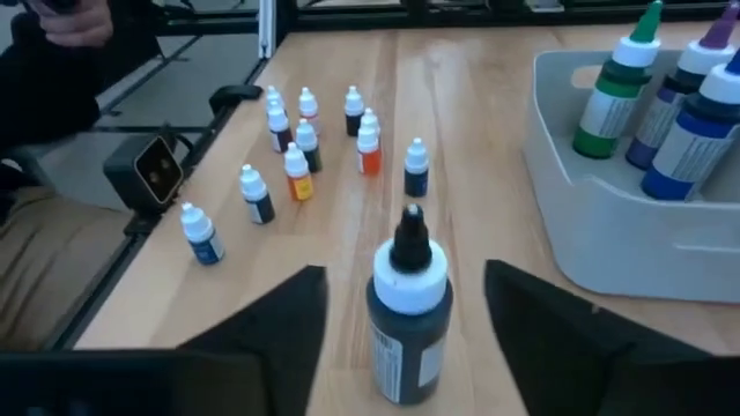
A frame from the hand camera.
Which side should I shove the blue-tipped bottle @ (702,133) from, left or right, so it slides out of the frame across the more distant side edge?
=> right
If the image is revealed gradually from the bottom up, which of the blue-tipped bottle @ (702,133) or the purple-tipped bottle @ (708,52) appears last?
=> the purple-tipped bottle
